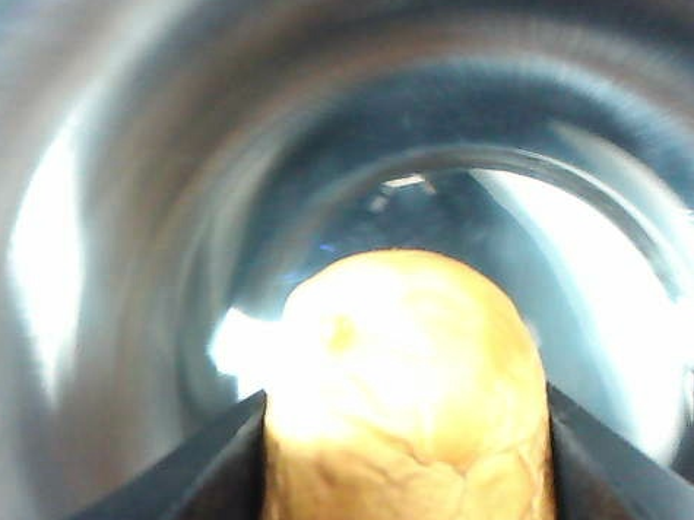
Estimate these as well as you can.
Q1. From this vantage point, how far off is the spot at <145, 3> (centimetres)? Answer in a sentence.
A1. Looking through the camera, the spot at <145, 3> is about 12.0 cm away.

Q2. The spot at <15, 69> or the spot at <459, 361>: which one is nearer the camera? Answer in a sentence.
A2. In the comparison between the spot at <15, 69> and the spot at <459, 361>, the closer to the camera is the spot at <459, 361>.

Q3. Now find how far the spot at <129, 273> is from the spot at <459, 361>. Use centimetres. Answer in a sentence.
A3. The vector from the spot at <459, 361> to the spot at <129, 273> has a length of 7.9 cm.

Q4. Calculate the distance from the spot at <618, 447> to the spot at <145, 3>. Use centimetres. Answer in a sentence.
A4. The distance from the spot at <618, 447> to the spot at <145, 3> is 10.8 cm.

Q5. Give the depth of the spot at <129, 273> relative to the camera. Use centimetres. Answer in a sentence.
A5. The spot at <129, 273> lies at roughly 14.0 cm from the camera.

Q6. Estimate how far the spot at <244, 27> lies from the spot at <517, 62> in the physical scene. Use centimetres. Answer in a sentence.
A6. The direct distance between the spot at <517, 62> and the spot at <244, 27> works out to 5.2 cm.

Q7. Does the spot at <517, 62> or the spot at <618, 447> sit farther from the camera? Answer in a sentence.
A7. Comparing the spot at <517, 62> with the spot at <618, 447>, the object at greater depth is the spot at <517, 62>.

